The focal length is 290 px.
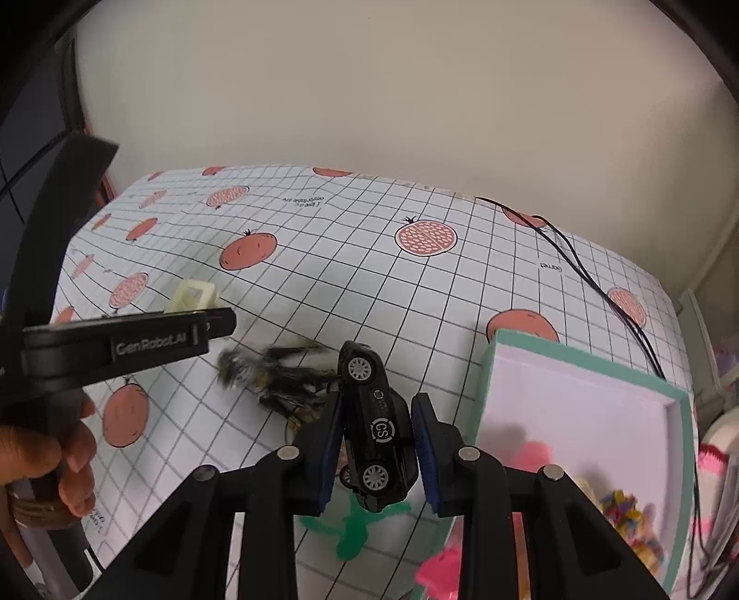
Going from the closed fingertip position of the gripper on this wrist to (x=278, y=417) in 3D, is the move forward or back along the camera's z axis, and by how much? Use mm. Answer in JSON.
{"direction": "forward", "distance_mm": 46}

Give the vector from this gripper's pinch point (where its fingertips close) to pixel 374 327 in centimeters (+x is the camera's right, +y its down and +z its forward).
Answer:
(-0.1, -3.5, 8.9)

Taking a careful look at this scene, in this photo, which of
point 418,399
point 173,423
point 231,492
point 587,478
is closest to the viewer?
point 231,492

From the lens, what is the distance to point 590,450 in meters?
0.147

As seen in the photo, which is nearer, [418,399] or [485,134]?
[418,399]

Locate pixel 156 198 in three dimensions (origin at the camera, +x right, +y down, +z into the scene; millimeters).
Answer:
(-449, -261, 411)

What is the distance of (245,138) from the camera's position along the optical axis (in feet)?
1.403

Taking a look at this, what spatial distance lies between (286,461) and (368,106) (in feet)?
1.447

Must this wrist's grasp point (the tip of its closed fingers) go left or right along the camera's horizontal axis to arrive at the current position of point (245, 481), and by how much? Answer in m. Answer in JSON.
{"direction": "left", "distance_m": 0.040}

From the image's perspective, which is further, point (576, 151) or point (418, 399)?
point (576, 151)

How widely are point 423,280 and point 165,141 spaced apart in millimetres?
788

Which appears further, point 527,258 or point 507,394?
point 527,258

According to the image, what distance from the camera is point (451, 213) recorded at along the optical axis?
0.314m

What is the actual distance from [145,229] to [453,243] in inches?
18.62

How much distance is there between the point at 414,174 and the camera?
38.7cm

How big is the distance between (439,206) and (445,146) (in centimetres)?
10.8

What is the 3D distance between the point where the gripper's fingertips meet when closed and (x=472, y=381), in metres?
0.091

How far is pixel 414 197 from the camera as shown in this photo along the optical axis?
337mm

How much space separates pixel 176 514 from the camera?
48mm

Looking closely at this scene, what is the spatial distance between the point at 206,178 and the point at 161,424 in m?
0.476

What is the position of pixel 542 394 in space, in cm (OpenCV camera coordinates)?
(12.2, 5.0, 17.6)

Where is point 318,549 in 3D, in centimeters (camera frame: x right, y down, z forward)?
(-3.3, 13.0, 12.5)

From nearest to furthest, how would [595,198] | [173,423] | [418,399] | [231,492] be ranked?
[231,492]
[418,399]
[173,423]
[595,198]

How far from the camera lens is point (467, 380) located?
0.190m

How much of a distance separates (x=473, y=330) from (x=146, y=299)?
13.28 inches

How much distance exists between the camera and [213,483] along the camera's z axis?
0.198ft

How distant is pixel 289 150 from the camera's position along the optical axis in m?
0.425
